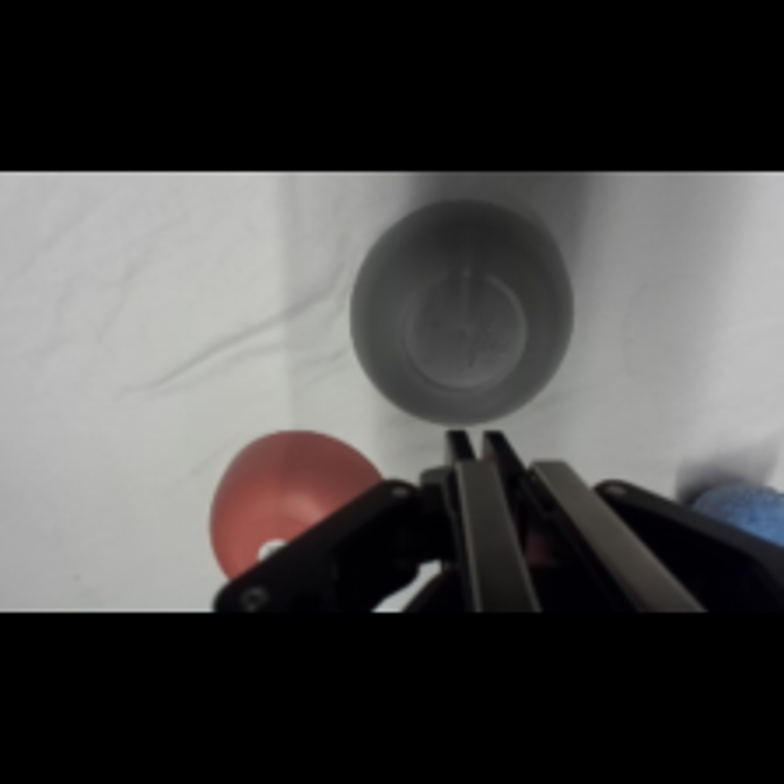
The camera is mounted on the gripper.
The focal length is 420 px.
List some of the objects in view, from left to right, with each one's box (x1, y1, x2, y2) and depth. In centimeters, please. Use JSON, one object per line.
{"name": "red bowl", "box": [210, 430, 382, 578], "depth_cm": 35.3}
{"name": "gray bowl", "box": [350, 203, 574, 427], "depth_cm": 28.3}
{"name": "blue object", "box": [693, 483, 784, 546], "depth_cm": 31.7}

